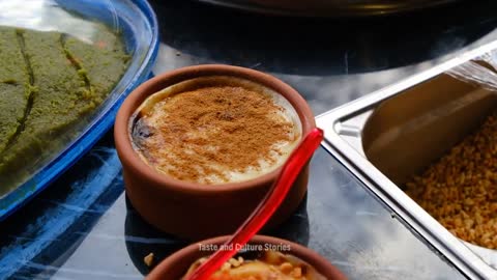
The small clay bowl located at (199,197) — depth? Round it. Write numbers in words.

Forty-four centimetres

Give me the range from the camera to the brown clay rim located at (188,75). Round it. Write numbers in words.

Fifty-one centimetres

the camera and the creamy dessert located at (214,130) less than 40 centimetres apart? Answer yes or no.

No

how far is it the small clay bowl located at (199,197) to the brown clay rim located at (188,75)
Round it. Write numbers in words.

Ten centimetres

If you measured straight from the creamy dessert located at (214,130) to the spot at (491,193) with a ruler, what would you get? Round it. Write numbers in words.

Twenty-one centimetres

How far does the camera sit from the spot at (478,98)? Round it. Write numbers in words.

Sixty-one centimetres

